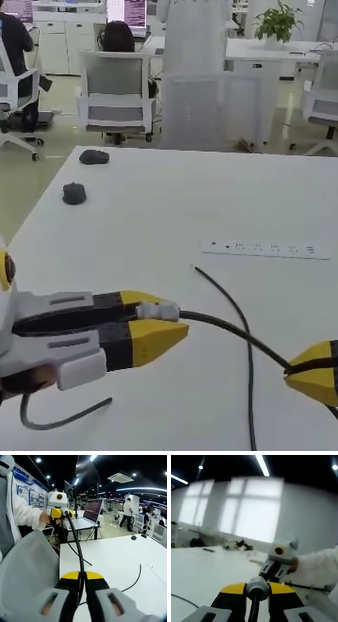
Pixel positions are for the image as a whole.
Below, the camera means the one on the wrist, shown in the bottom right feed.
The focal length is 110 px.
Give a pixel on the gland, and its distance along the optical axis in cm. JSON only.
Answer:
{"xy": [257, 587], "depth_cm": 9.0}

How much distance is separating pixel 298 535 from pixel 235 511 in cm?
174.5

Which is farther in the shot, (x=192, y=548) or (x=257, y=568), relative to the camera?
(x=192, y=548)

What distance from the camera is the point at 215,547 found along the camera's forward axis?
1647 mm

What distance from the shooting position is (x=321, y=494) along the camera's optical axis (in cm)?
213.5

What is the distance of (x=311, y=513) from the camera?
2.24 meters

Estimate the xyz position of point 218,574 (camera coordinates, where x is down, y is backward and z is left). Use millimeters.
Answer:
(271, -727, 270)

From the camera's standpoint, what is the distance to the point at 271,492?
2.54 meters

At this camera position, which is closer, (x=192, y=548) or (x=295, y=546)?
(x=295, y=546)

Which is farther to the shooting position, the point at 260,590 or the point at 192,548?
the point at 192,548

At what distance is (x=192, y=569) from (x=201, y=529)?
9.013ft

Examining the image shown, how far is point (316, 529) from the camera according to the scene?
219.7cm

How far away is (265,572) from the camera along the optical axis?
281mm

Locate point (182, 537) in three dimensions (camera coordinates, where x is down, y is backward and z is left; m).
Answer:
(-0.018, -2.449, 2.004)

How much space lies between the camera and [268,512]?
2545 millimetres

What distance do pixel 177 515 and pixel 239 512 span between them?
2954mm

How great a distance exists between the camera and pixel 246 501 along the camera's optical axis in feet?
8.92

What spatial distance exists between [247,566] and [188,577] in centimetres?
64.8
